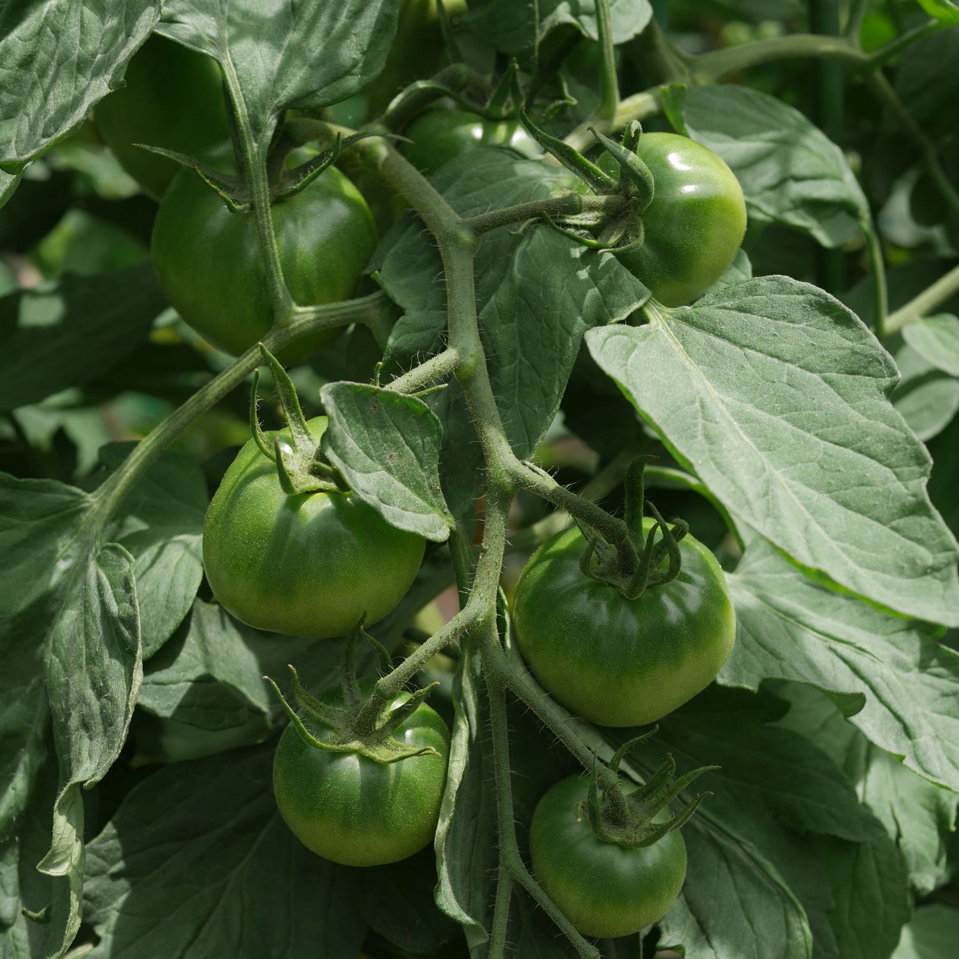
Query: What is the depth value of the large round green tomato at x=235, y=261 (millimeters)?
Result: 463 mm
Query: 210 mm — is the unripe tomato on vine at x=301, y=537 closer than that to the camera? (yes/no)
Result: no
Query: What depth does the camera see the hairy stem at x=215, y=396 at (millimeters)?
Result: 460 mm
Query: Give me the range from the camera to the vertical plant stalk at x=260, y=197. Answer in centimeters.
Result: 45.0 cm
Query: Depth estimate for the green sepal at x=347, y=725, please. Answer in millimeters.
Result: 415 mm
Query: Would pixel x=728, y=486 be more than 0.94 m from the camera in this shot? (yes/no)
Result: no
